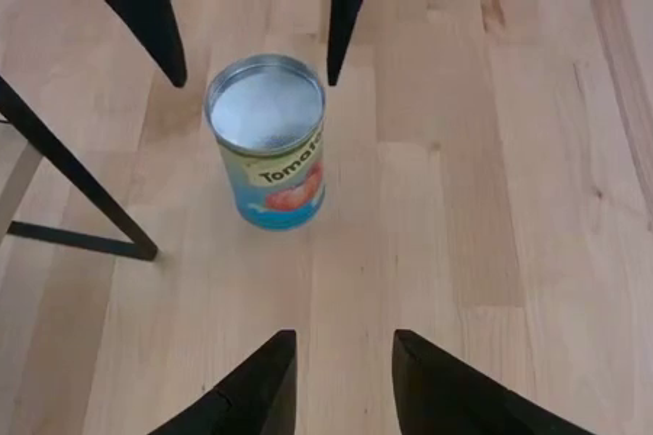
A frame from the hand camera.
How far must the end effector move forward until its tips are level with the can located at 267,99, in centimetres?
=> 17.6 cm ahead.
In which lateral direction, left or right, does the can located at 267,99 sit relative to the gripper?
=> Left, I think.
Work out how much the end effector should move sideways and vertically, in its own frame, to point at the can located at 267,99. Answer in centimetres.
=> The gripper should go 2.8 cm to the left and 5.4 cm up.
